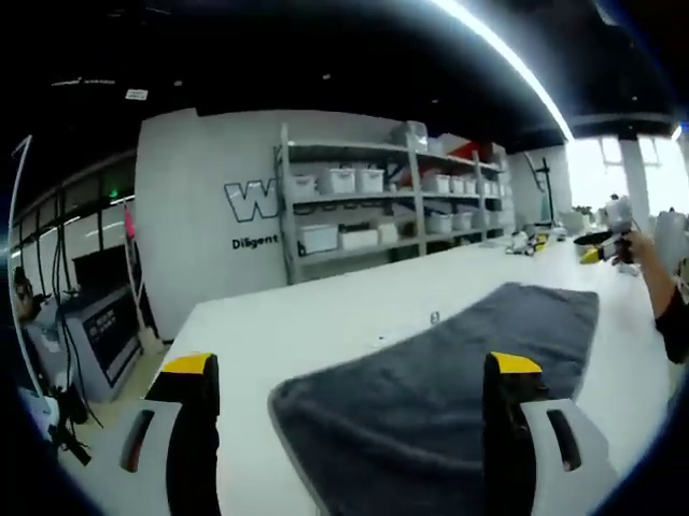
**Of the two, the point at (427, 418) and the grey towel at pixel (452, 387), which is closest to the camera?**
The point at (427, 418)

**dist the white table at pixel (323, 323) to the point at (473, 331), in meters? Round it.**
Approximately 0.35 m

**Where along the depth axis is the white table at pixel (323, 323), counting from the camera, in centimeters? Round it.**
Approximately 55 cm

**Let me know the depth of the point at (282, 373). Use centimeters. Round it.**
Approximately 34 cm

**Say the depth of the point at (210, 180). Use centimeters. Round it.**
Approximately 209 cm

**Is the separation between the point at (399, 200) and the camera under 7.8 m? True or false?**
True

